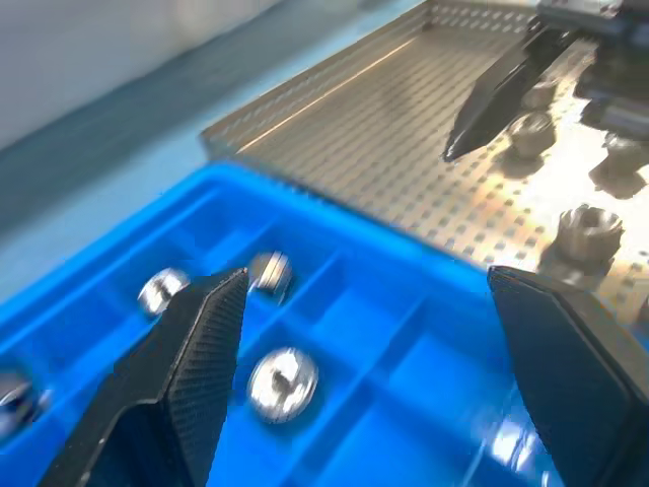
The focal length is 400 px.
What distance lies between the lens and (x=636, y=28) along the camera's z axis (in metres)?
0.151

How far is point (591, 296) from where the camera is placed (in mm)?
76

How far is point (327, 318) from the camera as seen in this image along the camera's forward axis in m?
0.238

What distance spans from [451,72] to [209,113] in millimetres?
297

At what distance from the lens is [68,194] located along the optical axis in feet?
1.378

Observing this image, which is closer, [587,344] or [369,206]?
[587,344]

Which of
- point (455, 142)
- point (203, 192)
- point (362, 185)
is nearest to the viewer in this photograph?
point (455, 142)

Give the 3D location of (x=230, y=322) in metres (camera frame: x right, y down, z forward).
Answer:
(-0.021, 0.017, 0.090)

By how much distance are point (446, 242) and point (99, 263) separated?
0.768 feet

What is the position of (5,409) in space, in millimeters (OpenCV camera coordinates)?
(-169, 86, 207)

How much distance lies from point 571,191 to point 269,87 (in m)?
0.373

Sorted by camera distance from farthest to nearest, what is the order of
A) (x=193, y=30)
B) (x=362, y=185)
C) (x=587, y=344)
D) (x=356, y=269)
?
(x=193, y=30)
(x=362, y=185)
(x=356, y=269)
(x=587, y=344)

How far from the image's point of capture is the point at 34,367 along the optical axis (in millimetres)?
226

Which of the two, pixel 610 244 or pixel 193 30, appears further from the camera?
pixel 193 30

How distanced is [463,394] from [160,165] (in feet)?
1.219

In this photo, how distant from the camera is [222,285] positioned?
0.087 metres

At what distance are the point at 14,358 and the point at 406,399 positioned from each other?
0.720 feet

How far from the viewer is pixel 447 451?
172mm

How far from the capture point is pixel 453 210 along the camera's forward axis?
30.6 centimetres

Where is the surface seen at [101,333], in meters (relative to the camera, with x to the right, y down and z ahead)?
(-0.140, 0.054, 0.248)

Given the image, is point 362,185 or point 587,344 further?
point 362,185

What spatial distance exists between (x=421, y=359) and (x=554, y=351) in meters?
0.142

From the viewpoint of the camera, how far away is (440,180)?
0.334m
